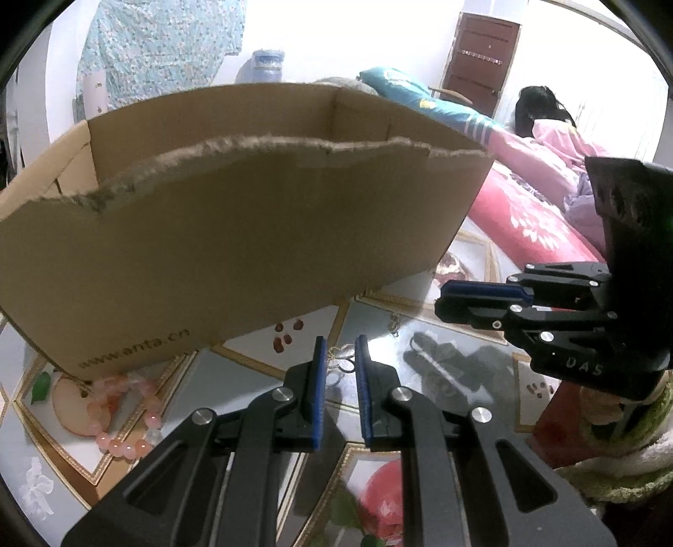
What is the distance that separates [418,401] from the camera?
2.94 inches

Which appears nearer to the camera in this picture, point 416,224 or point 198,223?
point 198,223

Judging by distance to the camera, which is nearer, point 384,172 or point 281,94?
point 384,172

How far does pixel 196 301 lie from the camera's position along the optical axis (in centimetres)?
10.5

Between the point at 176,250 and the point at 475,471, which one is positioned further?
the point at 176,250

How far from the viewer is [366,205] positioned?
11.7 centimetres

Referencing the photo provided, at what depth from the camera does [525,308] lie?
0.109 m

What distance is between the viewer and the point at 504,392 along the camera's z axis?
146mm

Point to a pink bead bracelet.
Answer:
(126, 417)

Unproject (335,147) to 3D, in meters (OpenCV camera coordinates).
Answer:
(0.000, -0.049, 0.084)

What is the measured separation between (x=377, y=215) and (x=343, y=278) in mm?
46

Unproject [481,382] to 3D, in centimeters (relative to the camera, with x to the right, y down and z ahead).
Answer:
(10.1, 6.9, 15.0)

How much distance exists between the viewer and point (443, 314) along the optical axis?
146 millimetres

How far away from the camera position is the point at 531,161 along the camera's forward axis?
1.536ft

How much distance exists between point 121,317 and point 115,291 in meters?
0.017

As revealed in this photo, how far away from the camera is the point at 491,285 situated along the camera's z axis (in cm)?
13.4

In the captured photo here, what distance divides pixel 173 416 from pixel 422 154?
183mm

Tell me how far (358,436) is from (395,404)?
0.061 metres
